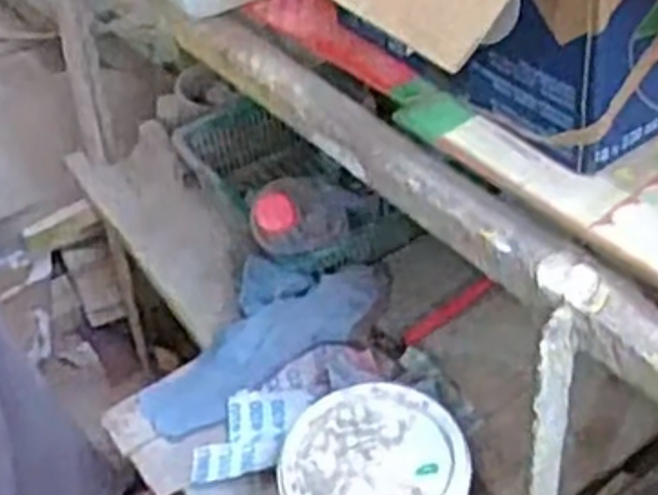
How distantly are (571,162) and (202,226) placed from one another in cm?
54.5

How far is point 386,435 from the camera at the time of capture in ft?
2.490

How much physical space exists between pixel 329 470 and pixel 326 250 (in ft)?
0.887

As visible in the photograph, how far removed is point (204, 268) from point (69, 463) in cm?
21.4

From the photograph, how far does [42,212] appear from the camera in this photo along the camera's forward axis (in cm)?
116.4

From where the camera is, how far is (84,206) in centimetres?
115.6

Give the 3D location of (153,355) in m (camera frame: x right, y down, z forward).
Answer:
(-0.212, 0.131, 1.354)

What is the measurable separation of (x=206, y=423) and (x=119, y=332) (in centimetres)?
47.8

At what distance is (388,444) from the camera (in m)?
0.754

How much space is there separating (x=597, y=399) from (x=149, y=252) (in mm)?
456

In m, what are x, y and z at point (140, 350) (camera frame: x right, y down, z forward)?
(-0.227, 0.124, 1.349)

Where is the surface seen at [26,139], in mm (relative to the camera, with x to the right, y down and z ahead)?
(-443, -163, 1628)

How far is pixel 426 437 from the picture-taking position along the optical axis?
2.469ft

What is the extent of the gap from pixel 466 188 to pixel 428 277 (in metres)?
0.371

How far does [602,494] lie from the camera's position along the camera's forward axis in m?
0.832

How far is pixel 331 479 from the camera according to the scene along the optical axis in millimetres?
739

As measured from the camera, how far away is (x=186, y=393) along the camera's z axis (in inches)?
36.93

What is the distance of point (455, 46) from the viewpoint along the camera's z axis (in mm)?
499
